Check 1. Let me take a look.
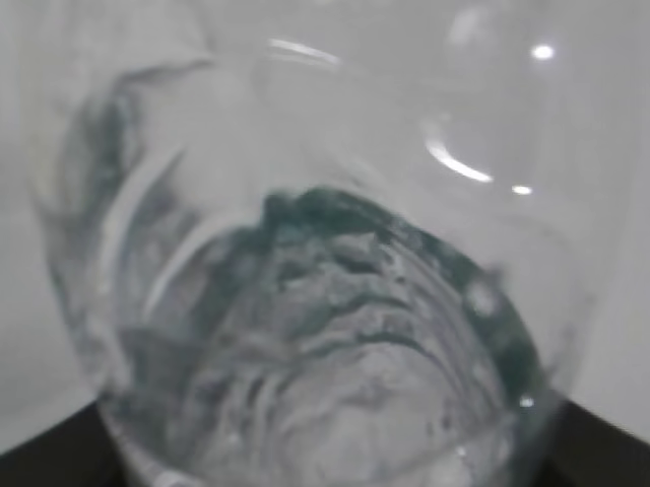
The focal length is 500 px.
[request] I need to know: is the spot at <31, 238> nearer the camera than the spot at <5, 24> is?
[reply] yes
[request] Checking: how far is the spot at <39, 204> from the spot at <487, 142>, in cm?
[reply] 28.6 centimeters
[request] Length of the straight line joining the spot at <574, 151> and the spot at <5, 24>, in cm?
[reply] 40.0 centimeters
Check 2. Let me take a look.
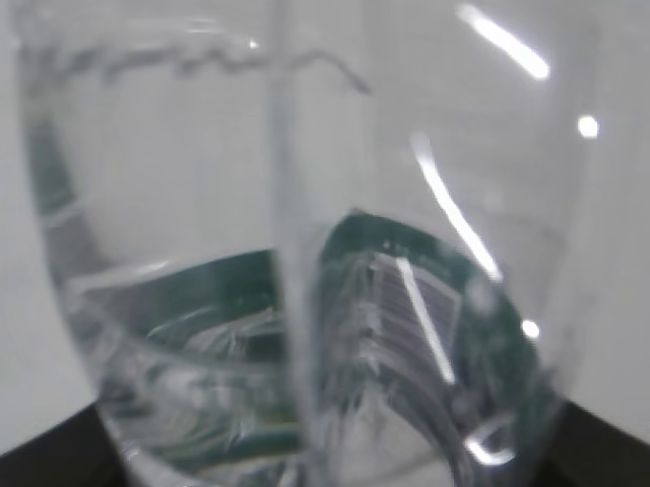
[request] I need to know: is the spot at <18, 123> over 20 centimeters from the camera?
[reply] yes
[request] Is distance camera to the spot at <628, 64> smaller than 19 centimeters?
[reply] no
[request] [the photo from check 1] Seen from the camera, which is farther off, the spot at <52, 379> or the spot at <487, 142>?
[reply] the spot at <487, 142>
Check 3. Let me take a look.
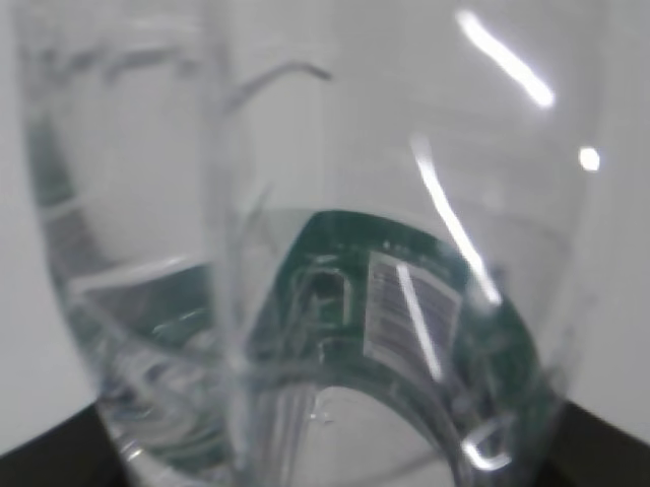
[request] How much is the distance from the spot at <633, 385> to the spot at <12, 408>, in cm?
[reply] 38.8 centimeters
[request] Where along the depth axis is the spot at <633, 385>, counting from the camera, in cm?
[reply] 30.8 centimeters
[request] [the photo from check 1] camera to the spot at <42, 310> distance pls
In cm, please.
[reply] 25.0 centimeters
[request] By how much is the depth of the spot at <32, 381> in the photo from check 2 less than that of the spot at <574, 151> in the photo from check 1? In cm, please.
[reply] 6.5 centimeters
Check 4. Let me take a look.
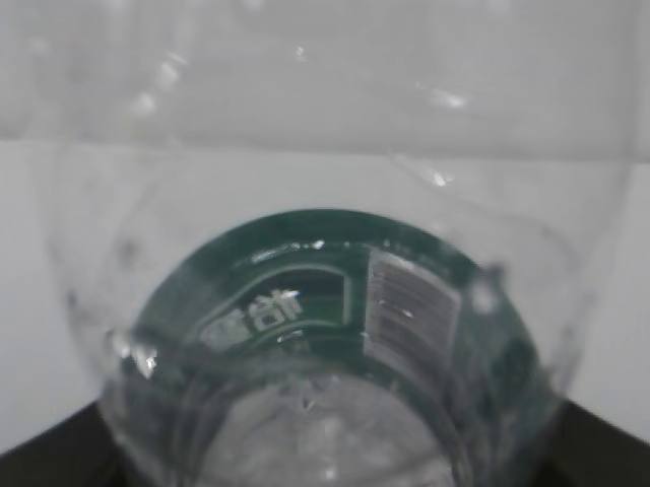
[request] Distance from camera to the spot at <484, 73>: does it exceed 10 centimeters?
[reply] yes
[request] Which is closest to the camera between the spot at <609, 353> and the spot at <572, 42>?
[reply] the spot at <609, 353>
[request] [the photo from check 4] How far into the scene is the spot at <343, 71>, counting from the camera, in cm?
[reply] 34.3 centimeters
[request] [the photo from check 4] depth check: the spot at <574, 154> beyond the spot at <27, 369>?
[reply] yes
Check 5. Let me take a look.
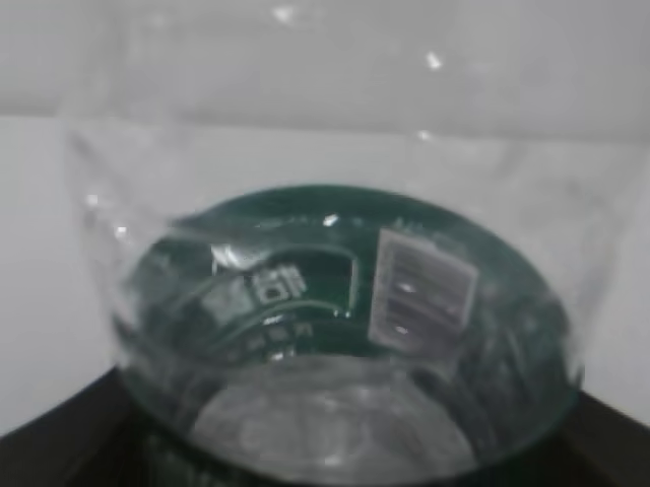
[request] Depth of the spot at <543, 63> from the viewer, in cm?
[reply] 31.1 centimeters
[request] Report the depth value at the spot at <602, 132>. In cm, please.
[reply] 33.5 centimeters
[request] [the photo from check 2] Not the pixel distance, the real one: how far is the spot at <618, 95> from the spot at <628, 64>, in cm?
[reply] 2.4 centimeters
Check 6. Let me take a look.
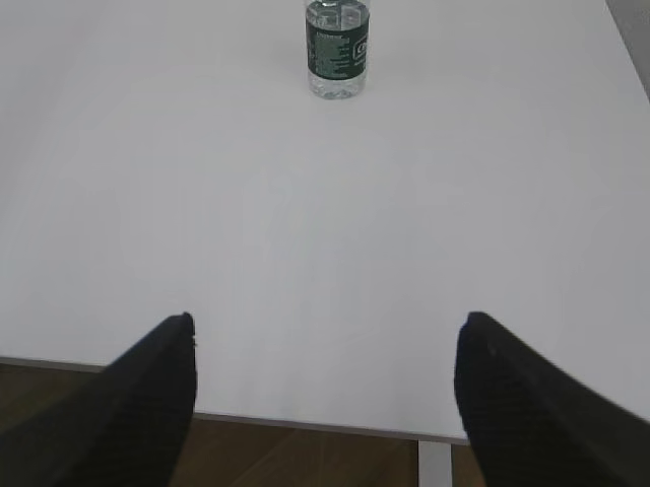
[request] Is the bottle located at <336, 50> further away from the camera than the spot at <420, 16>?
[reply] no
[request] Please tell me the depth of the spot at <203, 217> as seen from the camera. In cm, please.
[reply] 42.3 centimeters
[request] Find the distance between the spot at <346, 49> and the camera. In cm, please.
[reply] 46.2 centimeters
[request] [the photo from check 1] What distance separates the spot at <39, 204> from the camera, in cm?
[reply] 28.1 centimeters
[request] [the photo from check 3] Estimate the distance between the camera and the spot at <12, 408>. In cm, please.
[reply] 31.8 centimeters
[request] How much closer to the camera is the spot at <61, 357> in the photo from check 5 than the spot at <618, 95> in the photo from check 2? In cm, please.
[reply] 18.3 centimeters
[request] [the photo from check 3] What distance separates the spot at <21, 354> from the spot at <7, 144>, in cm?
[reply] 13.4 centimeters
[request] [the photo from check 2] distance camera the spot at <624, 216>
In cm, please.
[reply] 31.7 centimeters
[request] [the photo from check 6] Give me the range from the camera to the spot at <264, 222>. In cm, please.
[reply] 42.1 centimeters
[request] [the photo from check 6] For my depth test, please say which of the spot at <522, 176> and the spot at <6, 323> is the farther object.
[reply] the spot at <522, 176>
